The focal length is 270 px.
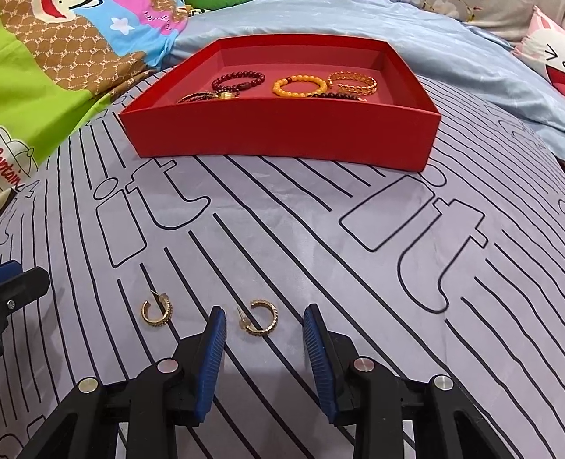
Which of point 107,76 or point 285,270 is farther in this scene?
point 107,76

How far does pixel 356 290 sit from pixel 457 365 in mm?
69

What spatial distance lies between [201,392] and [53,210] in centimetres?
24.0

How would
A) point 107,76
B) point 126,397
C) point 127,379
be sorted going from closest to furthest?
point 126,397 < point 127,379 < point 107,76

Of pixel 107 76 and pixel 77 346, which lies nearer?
pixel 77 346

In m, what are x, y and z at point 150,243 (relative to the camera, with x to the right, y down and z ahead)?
(-0.084, 0.008, 0.159)

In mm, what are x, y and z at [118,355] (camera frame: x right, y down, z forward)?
(-87, 67, 115)

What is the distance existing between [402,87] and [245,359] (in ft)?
0.89

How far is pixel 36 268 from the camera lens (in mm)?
113

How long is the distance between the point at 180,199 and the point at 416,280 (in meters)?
0.16

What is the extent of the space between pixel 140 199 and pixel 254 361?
145 mm

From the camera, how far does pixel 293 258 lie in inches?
5.77

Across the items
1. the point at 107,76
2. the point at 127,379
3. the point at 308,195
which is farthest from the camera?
the point at 107,76

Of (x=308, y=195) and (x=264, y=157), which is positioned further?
(x=264, y=157)

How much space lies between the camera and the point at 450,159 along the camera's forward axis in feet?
0.64

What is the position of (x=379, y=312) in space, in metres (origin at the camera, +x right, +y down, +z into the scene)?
(0.049, 0.040, 0.125)

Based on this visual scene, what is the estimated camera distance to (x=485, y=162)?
0.20m

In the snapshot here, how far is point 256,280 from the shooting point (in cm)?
14.0

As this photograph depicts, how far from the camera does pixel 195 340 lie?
91mm

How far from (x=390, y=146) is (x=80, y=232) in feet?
0.78

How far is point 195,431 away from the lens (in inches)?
3.66

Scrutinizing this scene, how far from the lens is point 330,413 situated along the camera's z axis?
0.212 feet

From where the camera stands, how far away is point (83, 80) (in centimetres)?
33.3
